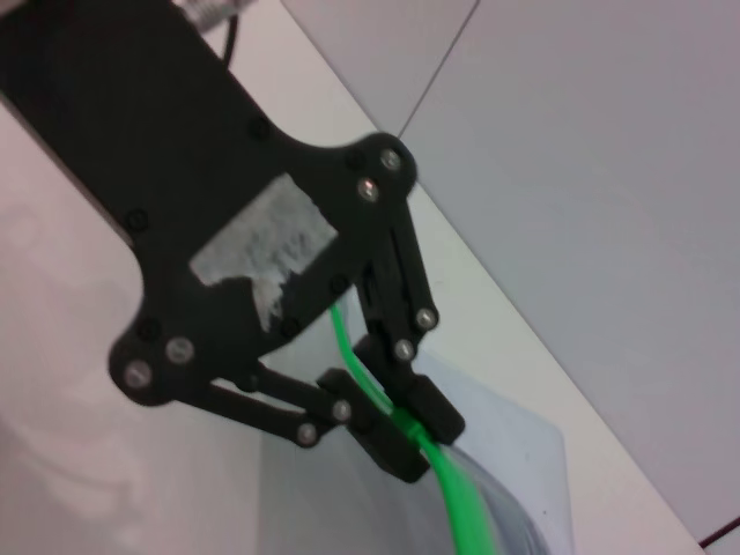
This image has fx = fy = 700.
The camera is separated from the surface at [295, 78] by 61.4 cm.
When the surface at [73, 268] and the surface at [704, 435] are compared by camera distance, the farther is the surface at [704, 435].
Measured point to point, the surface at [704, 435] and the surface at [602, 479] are 6.8 cm apart.
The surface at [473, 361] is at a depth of 47.3 cm.
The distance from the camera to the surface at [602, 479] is 45.5 cm.
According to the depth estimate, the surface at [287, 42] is 65.5 cm from the camera.
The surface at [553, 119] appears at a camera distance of 46.9 cm.
